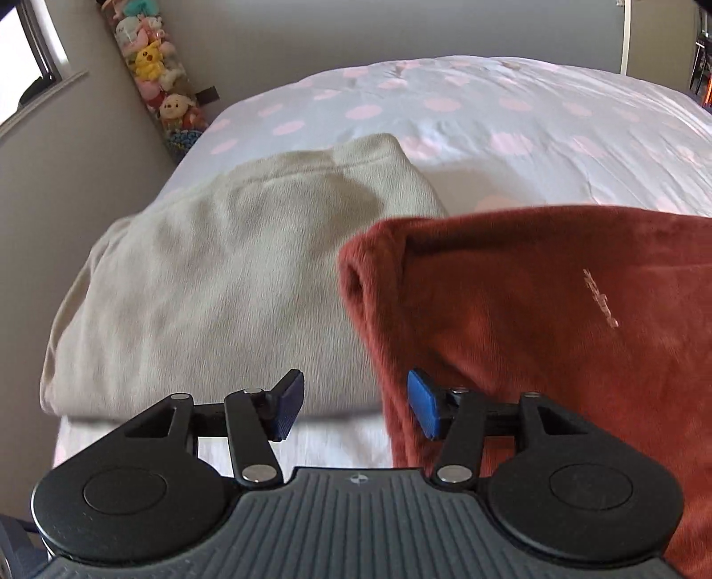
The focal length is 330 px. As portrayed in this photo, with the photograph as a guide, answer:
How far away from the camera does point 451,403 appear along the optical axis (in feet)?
0.334

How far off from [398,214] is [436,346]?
139mm

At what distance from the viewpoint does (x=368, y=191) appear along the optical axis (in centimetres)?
31.8

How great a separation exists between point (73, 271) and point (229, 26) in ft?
4.405

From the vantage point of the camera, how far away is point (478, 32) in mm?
1145

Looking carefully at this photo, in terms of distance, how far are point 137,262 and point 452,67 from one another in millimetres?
843

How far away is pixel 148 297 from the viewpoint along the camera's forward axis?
0.288 meters

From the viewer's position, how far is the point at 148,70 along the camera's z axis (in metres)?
1.075

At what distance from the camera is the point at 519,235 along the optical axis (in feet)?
0.812

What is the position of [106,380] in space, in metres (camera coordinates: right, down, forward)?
(-0.248, 0.083, 0.251)

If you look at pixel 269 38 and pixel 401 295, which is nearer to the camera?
pixel 401 295

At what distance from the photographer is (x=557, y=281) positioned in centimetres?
24.4

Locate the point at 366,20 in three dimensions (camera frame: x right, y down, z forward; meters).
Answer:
(0.042, -1.298, 1.157)

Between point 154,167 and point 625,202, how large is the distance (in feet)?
6.144

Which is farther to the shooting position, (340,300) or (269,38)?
(269,38)

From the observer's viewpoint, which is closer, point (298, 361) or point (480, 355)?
point (480, 355)

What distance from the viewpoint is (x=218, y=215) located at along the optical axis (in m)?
0.318
